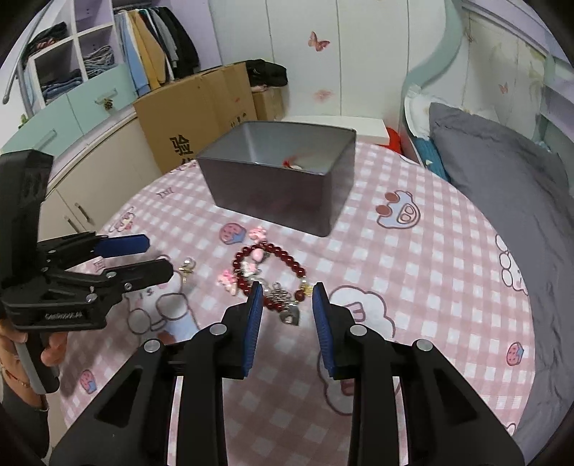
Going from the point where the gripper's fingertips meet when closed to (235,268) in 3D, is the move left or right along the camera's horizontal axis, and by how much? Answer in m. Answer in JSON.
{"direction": "left", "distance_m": 0.044}

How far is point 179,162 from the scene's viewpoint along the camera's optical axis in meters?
0.899

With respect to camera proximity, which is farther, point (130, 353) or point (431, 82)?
point (431, 82)

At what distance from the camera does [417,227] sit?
192mm

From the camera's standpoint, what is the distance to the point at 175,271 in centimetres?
19.4

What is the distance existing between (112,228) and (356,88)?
134.2cm

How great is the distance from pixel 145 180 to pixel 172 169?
149mm

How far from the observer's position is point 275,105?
3.672 ft

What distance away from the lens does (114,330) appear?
0.499 ft

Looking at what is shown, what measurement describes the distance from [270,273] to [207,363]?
0.407ft

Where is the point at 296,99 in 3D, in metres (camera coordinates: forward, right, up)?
(1.205, 0.067, 0.834)

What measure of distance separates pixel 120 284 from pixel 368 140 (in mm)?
1155

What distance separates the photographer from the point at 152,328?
0.155m

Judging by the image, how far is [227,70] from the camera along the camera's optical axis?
673 mm

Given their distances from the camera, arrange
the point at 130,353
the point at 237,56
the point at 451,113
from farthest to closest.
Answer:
the point at 237,56 > the point at 451,113 > the point at 130,353

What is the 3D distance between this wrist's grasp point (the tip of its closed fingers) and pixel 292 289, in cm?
4.0

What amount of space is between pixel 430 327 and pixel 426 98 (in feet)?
4.321

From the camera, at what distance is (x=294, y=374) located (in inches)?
4.93

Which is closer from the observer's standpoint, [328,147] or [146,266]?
[146,266]

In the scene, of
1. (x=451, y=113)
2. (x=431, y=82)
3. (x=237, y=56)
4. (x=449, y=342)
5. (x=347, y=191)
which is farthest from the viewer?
(x=237, y=56)

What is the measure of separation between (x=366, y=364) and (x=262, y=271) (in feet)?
0.437

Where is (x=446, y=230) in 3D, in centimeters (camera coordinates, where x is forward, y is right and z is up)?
(18.4, 16.4, 0.3)

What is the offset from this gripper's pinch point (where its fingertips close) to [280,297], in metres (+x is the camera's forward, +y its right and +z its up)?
(0.036, -0.005, -0.013)

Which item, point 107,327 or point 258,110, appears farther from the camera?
point 258,110

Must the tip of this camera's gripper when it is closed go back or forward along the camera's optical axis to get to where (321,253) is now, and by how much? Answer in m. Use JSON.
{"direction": "forward", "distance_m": 0.059}

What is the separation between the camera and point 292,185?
0.172 m

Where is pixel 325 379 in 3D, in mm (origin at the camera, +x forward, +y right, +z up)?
(120, 26, -95)
